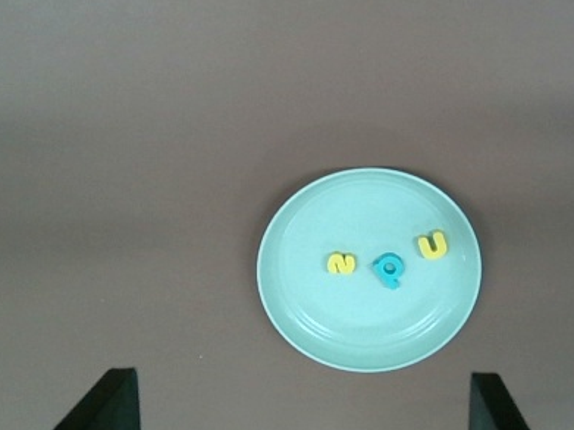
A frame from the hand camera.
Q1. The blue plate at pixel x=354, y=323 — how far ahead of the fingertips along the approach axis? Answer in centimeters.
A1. The approach-axis offset between the TCP and the blue plate at pixel x=354, y=323 is 36.4 cm.

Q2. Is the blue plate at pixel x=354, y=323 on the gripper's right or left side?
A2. To line up with the blue plate at pixel x=354, y=323, the gripper must shift right.

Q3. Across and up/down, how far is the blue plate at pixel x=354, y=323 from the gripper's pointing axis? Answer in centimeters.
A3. To line the gripper up with the blue plate at pixel x=354, y=323 in its own frame, it should move 2.1 cm right and 12.1 cm down.

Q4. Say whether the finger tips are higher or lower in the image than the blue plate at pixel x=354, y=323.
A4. The finger tips are lower in the image.

